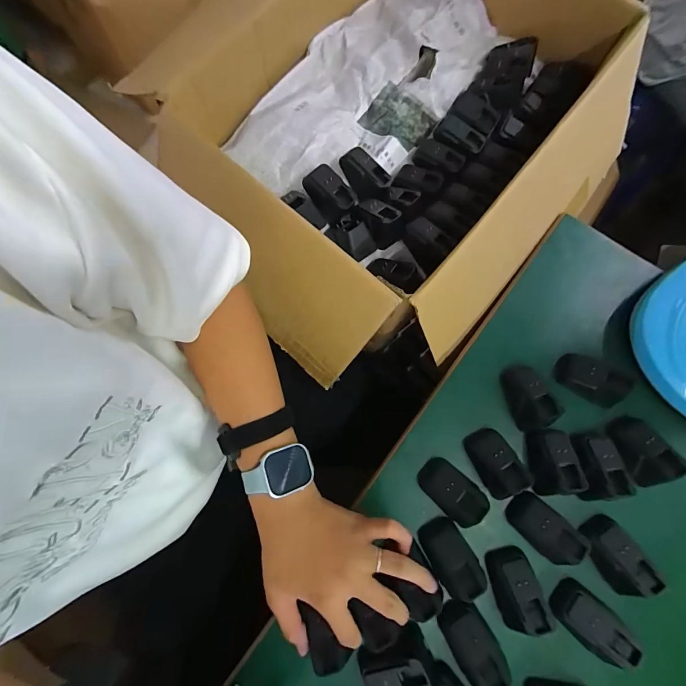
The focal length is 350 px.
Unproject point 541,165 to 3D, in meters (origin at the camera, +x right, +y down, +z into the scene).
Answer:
(0.230, -0.206, 0.401)

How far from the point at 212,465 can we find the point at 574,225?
55.1 centimetres

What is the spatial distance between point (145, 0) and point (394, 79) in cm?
108.5

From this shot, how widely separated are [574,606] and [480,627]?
0.317ft

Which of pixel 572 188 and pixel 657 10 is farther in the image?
pixel 657 10

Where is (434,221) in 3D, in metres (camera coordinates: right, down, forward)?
(0.118, -0.156, 0.444)

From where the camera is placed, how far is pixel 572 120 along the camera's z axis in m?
0.398

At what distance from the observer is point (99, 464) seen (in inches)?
9.56

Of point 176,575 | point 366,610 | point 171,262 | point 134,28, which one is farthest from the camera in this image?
point 134,28

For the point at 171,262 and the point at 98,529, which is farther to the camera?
the point at 98,529

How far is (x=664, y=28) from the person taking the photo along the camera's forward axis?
2.538 feet

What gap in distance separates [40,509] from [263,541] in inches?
6.76

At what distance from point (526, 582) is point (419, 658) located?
12.4 centimetres

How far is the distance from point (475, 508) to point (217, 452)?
0.954ft

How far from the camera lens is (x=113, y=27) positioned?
1.073 meters

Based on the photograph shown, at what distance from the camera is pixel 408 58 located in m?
0.507

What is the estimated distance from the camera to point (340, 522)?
33.4cm

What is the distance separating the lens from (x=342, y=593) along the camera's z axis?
30.3 centimetres

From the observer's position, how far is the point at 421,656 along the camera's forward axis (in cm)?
31.7

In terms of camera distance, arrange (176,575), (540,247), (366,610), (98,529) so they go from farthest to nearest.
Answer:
1. (540,247)
2. (176,575)
3. (366,610)
4. (98,529)

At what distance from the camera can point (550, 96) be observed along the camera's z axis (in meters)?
0.493

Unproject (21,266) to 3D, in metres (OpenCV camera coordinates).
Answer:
(-0.136, -0.032, 0.146)

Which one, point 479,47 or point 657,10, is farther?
point 657,10
